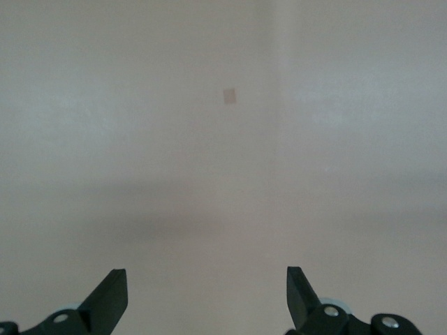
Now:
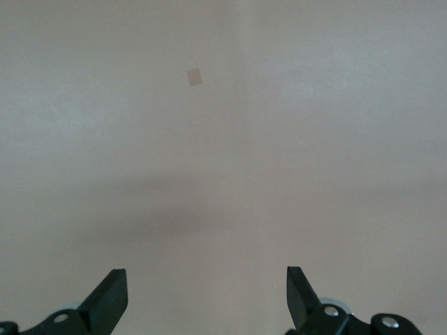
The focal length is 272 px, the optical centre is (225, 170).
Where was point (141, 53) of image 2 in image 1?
[180, 68]
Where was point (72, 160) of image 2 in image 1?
[100, 164]
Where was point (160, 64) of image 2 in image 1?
[198, 80]
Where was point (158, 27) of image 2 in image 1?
[200, 45]
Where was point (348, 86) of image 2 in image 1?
[376, 119]
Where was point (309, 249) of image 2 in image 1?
[323, 274]
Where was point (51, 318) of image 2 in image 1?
on the gripper
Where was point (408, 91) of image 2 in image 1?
[433, 129]
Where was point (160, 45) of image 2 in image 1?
[200, 63]
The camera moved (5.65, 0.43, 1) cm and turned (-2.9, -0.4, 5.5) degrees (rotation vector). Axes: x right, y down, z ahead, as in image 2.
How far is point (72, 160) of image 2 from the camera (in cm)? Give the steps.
In image 1: (100, 164)
Lens distortion: small
Without the rotation = (100, 164) rotated by (2.9, 0.4, -5.5) degrees = (101, 162)
Shift in x = 101 − 72 = 29 px
Pixels from centre = 101 − 225 = -124 px
Depth = (focal length × move right − pixels from centre × move ahead) / shift = (272 × 5.65 − (-124) × 1) / 29 = (1536.8 − (-124)) / 29 = 1660.8 / 29 = 57.3 cm
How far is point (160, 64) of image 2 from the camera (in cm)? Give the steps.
In image 1: (198, 80)
Lens distortion: small
Without the rotation = (198, 80) rotated by (2.9, 0.4, -5.5) degrees = (190, 68)
Shift in x = 190 − 160 = 30 px
Pixels from centre = 190 − 225 = -35 px
Depth = (focal length × move right − pixels from centre × move ahead) / shift = (272 × 5.65 − (-35) × 1) / 30 = (1536.8 − (-35)) / 30 = 1571.8 / 30 = 52.4 cm
